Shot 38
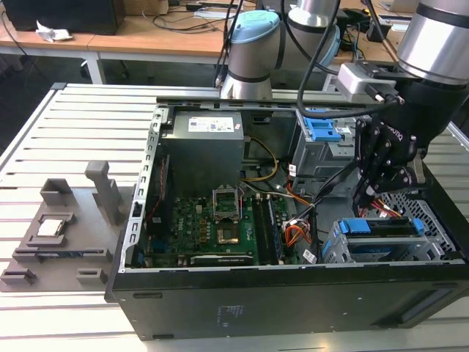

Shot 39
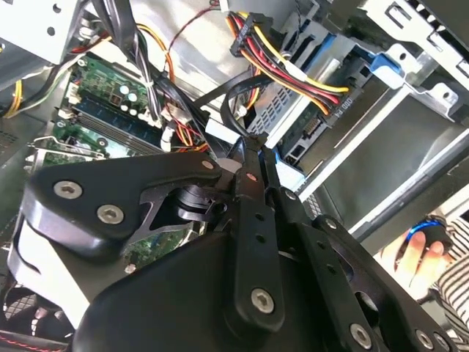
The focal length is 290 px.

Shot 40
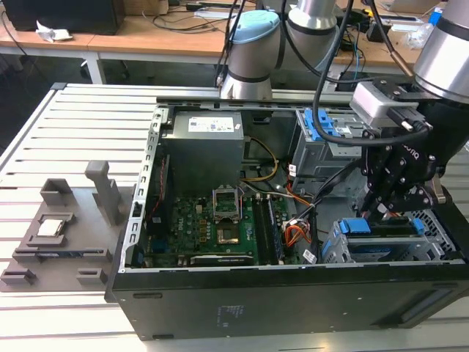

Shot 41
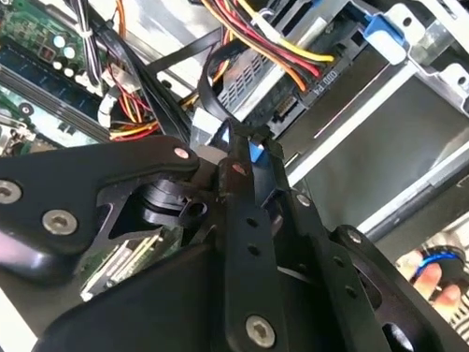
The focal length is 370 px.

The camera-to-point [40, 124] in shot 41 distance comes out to 31 centimetres.
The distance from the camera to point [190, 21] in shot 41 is 28 centimetres.
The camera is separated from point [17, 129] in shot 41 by 30 centimetres.
